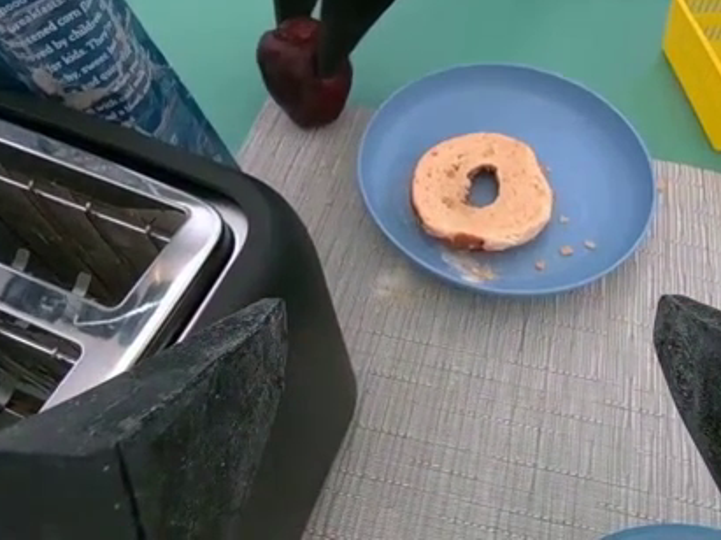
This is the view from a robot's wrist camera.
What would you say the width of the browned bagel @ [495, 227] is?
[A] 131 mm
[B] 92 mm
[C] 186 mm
[B]
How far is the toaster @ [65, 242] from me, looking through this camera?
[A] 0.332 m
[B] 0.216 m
[B]
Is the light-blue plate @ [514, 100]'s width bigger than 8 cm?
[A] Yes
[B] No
[A]
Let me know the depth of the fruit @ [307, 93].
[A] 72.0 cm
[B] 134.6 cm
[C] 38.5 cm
[C]
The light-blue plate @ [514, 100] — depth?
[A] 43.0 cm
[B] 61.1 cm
[A]
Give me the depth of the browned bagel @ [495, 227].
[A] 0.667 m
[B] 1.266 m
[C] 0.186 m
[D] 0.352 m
[D]
